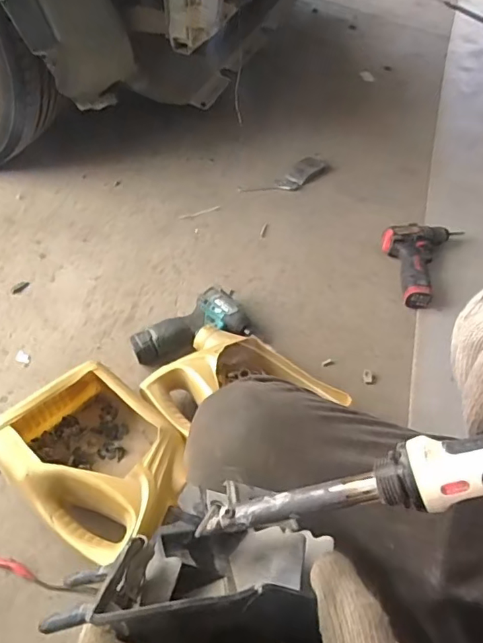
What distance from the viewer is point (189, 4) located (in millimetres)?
1099

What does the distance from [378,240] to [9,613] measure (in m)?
0.948

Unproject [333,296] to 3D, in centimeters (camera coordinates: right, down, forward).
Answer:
(18.6, -5.0, 102.1)

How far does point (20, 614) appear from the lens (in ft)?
2.199

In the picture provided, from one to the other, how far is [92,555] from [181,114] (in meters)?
1.178

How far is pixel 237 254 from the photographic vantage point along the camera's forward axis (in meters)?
1.104

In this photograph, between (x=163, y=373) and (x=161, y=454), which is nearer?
(x=161, y=454)

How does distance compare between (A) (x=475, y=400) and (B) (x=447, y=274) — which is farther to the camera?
(B) (x=447, y=274)

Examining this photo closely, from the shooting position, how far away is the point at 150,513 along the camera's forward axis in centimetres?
67.3

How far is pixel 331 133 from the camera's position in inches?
55.87

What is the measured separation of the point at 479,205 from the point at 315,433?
104.3cm

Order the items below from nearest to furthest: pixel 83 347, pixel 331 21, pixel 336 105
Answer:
pixel 83 347 → pixel 336 105 → pixel 331 21

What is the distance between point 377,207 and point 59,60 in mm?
764

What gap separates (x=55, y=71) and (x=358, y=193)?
28.63 inches

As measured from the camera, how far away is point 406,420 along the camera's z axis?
85.4cm

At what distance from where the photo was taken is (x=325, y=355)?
933mm

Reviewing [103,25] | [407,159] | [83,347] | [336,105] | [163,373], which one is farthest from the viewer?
[336,105]

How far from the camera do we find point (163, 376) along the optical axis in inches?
31.88

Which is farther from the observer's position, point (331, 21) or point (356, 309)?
point (331, 21)

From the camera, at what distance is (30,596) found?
2.250ft

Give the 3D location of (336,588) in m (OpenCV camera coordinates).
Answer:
(0.040, 0.112, 0.214)

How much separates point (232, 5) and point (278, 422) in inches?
48.01

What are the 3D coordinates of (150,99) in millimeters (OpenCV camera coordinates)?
(-243, -591, 1354)
